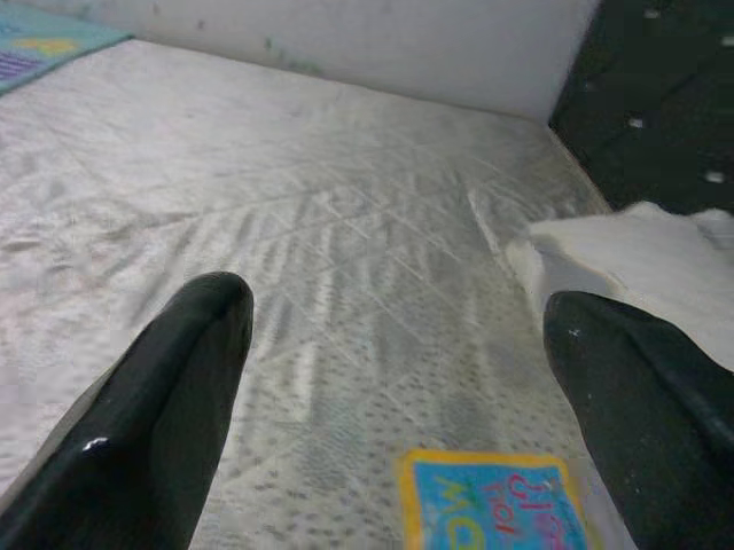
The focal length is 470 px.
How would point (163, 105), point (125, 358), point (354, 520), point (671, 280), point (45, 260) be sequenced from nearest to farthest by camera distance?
point (125, 358), point (354, 520), point (671, 280), point (45, 260), point (163, 105)

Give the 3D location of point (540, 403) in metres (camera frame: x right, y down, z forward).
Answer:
(0.204, 0.156, 0.568)

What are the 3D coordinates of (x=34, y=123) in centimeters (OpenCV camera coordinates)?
(-60.8, -27.5, 84.3)

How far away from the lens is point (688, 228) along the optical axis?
621 mm

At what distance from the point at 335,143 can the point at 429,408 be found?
67.2 centimetres

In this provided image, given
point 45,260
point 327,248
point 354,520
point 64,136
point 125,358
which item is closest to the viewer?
point 125,358

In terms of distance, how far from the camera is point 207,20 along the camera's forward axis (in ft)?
4.24

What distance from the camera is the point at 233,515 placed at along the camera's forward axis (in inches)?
15.45

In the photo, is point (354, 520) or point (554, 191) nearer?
point (354, 520)

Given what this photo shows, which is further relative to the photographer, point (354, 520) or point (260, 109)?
point (260, 109)

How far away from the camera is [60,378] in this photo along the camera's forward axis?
0.46 m

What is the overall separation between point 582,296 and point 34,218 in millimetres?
751

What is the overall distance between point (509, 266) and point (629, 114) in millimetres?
518

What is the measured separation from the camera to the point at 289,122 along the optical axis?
41.73 inches

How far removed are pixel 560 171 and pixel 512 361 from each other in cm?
69.6

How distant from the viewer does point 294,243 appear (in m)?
0.71

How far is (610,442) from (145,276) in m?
0.61

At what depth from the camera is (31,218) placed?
0.64 metres

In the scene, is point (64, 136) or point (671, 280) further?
point (64, 136)

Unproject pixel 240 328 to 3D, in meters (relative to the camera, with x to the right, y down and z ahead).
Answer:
(-0.026, 0.011, 0.094)

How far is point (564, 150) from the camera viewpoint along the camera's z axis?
1.24m

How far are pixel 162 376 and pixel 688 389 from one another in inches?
2.81

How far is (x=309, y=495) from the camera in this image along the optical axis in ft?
1.37
